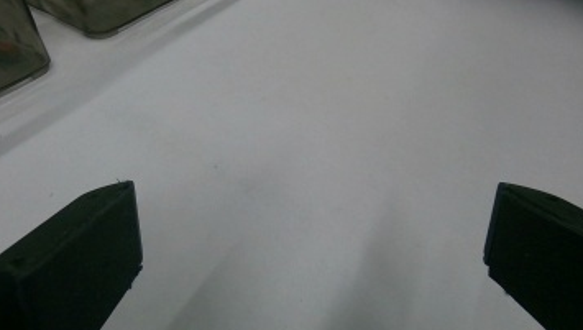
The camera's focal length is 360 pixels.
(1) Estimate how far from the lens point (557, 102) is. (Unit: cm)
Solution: 22.6 cm
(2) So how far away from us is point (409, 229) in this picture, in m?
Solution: 0.149 m
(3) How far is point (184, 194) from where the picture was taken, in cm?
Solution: 14.3 cm
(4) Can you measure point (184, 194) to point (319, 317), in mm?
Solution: 70 mm
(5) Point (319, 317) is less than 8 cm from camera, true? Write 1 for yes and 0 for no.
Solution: 0
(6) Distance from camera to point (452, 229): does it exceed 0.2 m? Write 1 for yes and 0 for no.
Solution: 0
